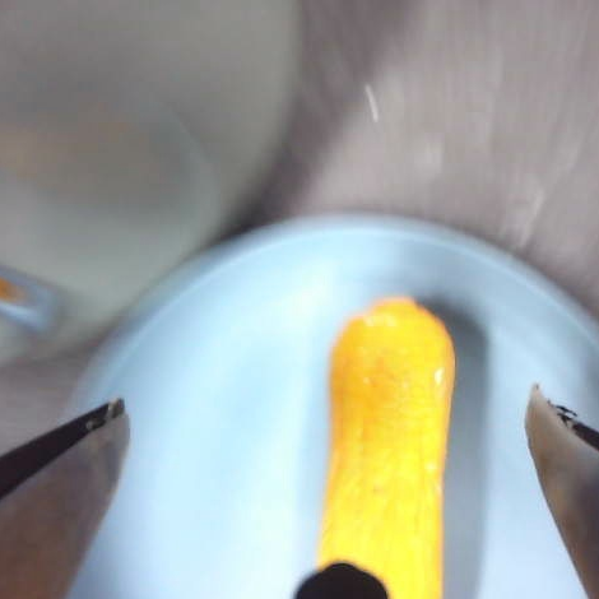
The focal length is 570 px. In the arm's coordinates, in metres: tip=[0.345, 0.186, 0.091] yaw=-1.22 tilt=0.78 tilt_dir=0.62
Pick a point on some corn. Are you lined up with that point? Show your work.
Corn: at (388, 433)
Spot straight below the gripper: (361, 437)
Gap right in the image ≈ 0.008 m
Gap up in the image ≈ 0.001 m
Image right, in the arm's axes = (cos(yaw), sin(yaw)) = (cos(-1.22), sin(-1.22)) = (0.344, -0.939)
Image up, in the arm's axes = (-sin(yaw), cos(yaw)) = (0.939, 0.344)
Move = gap right × image right + gap up × image up = 0.008 × (0.344, -0.939) + 0.001 × (0.939, 0.344) = (0.004, -0.007) m
New position = tip + move = (0.345, 0.186) + (0.004, -0.007) = (0.349, 0.179) m
Distance to move = √(0.004² + (-0.007)²) = 0.008 m
Lined up (within 0.02 m)? 0.008 < 0.02, so yes
